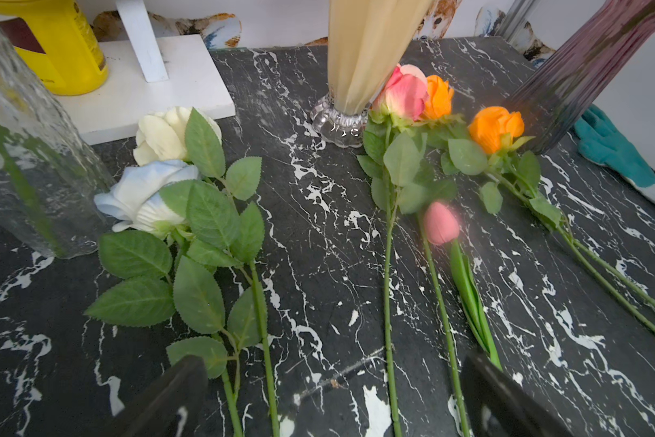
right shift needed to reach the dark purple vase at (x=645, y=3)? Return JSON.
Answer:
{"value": true}
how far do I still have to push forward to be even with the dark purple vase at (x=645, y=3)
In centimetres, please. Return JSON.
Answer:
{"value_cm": 27.9}
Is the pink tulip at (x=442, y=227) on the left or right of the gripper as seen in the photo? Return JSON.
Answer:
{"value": "right"}
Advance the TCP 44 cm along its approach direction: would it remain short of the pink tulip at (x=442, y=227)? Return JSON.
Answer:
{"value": false}
